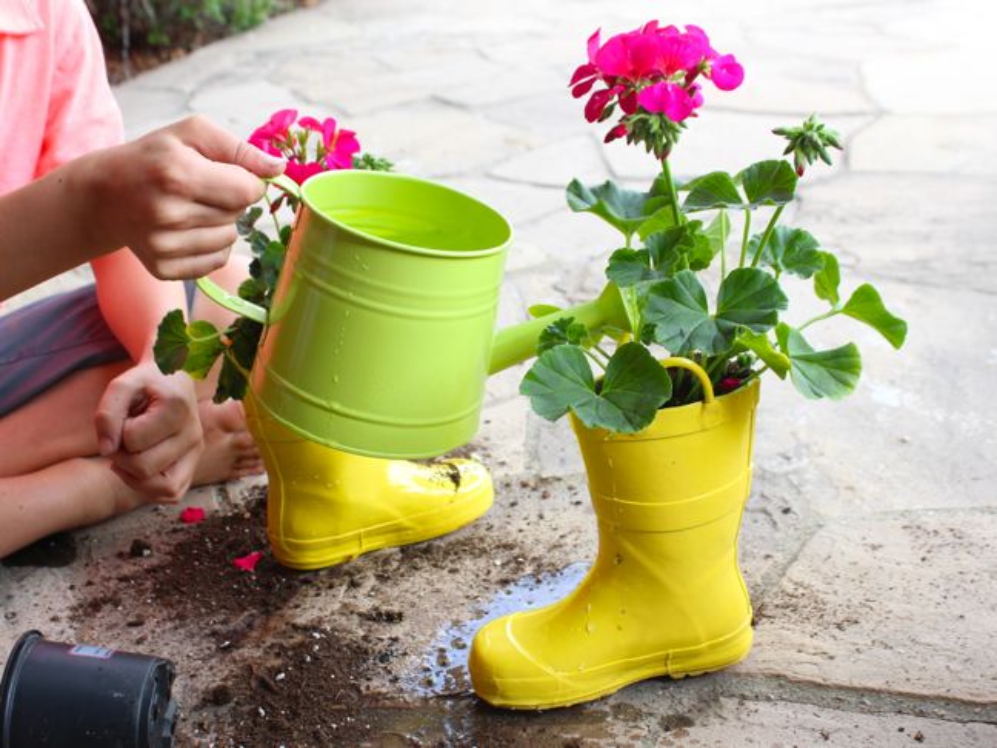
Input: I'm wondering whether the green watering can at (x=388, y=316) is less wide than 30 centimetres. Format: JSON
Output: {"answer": true}
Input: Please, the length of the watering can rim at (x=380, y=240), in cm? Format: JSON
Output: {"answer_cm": 13.4}
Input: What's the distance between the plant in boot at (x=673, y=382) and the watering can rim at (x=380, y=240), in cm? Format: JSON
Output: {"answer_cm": 20.5}
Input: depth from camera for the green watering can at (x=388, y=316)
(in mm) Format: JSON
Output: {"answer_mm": 1000}
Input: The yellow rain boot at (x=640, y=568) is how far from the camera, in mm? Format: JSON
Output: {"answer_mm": 1092}
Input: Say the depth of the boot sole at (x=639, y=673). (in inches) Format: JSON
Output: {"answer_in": 43.9}
